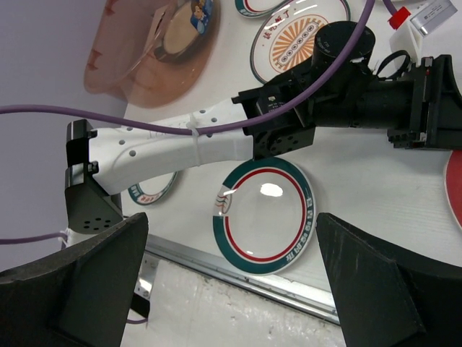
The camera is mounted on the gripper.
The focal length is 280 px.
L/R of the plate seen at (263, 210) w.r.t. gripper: right
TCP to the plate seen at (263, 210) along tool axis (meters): 0.198
